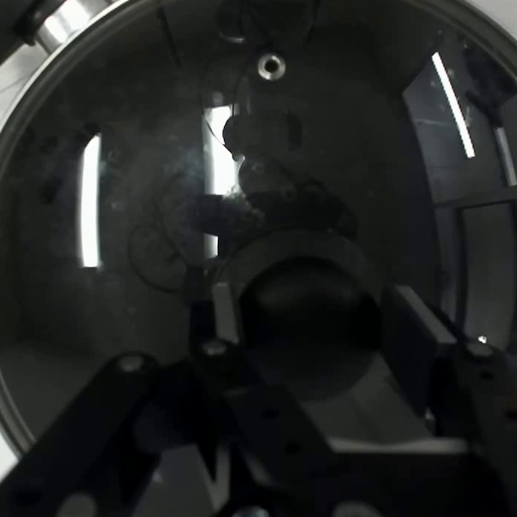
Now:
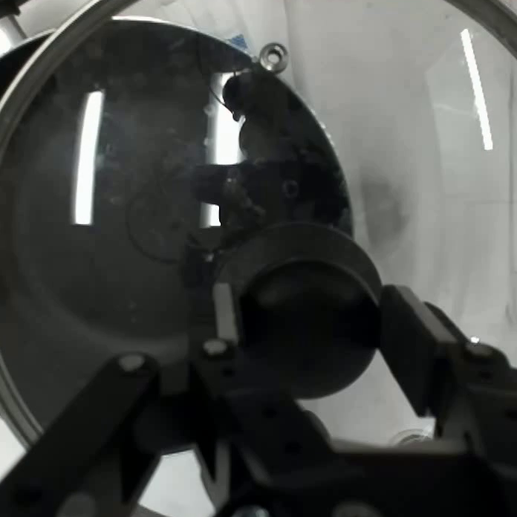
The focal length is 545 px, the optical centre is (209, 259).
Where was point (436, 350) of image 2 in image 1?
on the gripper
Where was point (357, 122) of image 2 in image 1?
hidden
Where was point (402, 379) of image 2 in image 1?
on the gripper
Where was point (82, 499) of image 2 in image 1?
on the gripper
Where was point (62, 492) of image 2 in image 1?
on the gripper
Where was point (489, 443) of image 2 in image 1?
on the gripper
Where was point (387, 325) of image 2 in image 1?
on the gripper
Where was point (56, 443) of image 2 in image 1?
on the gripper
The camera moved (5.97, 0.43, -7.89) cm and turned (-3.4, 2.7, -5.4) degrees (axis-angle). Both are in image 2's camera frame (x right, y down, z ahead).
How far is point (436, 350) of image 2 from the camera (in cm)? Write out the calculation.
In image 1: it moves with the camera, so can't triangulate
Depth by eye ≈ 13.2 cm
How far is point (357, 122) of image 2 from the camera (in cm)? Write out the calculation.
In image 1: hidden, so can't triangulate
Depth by eye ≈ 37.6 cm
